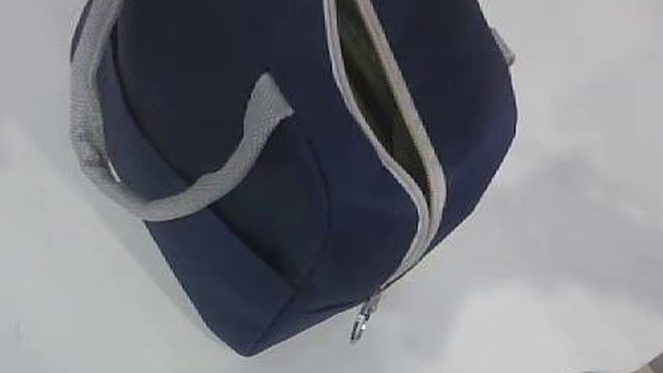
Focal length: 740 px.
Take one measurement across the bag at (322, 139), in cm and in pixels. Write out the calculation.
Physical size: about 21.8 cm
Endpoints: (71, 139), (511, 139)
Size in the image = 511 - 71 = 440 px
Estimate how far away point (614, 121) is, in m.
0.667
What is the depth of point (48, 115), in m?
0.479
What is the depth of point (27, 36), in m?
0.492
